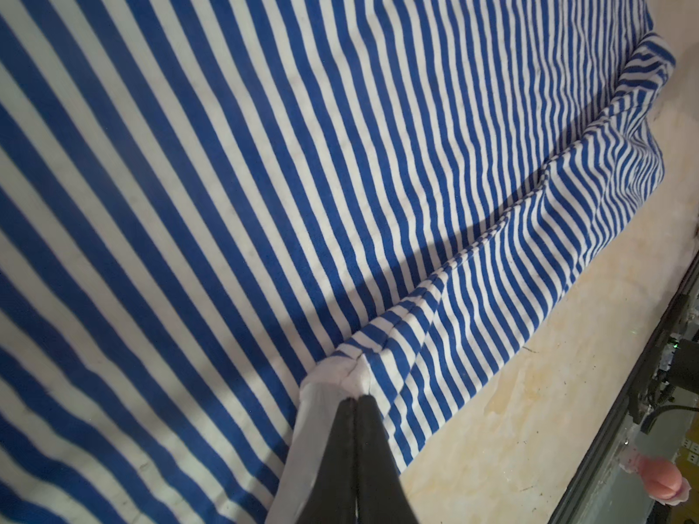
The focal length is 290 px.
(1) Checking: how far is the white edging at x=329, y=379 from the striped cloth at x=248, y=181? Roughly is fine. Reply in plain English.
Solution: About 7cm apart.
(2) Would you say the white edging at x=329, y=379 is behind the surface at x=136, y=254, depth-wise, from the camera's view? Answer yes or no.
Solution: Yes.
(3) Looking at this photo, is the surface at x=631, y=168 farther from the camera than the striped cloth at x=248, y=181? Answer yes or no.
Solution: Yes.
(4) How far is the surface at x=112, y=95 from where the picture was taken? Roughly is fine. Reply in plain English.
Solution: It's about 8cm away.
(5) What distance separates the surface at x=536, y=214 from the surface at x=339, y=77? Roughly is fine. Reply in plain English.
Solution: roughly 15cm
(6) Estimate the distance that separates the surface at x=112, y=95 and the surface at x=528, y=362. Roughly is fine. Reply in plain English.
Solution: Around 27cm.
